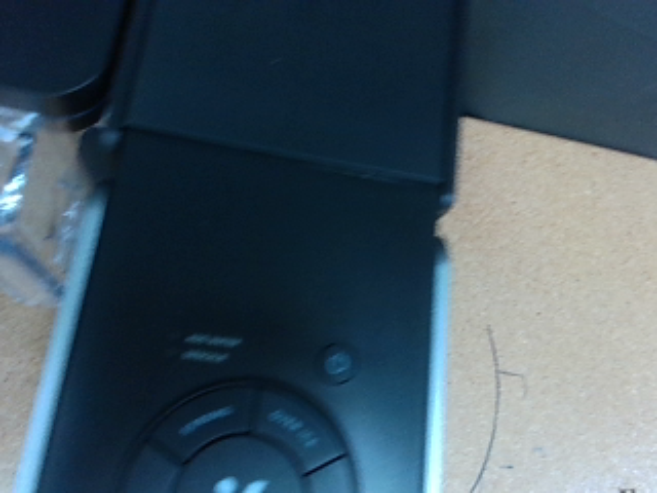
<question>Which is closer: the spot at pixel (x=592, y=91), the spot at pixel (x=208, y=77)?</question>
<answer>That's the spot at pixel (x=208, y=77).</answer>
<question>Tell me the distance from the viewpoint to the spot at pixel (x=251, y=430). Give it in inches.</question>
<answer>Estimated at 7.2 in.</answer>
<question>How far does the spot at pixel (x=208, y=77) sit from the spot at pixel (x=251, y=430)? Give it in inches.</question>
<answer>I get 4.5 in.</answer>
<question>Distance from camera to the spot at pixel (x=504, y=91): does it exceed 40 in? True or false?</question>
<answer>false</answer>
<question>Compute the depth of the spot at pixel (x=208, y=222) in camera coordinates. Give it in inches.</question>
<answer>I'd estimate 7.8 in.</answer>
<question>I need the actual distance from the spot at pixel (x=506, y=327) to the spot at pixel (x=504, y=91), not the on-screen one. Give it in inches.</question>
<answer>That's roughly 8.0 in.</answer>
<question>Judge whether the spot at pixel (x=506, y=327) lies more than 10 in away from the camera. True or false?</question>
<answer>true</answer>
